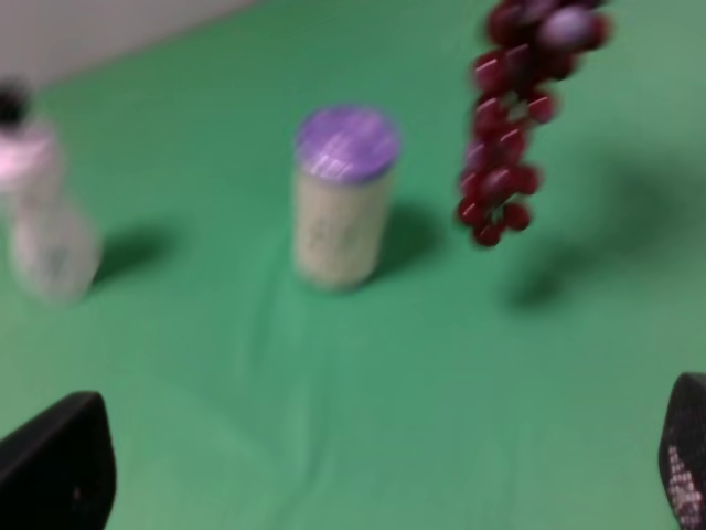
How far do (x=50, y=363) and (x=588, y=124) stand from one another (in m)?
0.40

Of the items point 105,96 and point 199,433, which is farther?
point 105,96

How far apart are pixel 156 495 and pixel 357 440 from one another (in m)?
0.10

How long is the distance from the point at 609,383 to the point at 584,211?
0.13m

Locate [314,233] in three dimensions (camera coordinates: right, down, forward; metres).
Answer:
(-0.021, -0.015, 0.370)

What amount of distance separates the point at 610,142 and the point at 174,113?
318 millimetres

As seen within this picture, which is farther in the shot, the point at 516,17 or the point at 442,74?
the point at 442,74

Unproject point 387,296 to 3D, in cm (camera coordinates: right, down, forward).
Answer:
(2.1, 2.1, 39.8)

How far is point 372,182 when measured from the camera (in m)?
0.34

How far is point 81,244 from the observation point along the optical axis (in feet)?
1.24

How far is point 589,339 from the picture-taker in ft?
1.27

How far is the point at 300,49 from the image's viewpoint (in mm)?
545

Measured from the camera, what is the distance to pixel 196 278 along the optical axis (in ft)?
1.30

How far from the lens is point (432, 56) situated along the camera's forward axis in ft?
1.81

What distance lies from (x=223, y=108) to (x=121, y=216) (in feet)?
0.39

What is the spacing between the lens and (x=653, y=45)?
583mm

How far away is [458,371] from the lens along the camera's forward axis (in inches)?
14.52

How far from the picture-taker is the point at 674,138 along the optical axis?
19.91 inches

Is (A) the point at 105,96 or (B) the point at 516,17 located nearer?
(B) the point at 516,17

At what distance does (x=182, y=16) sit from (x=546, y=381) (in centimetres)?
40.4

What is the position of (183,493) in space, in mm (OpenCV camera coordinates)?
(-79, 109, 319)
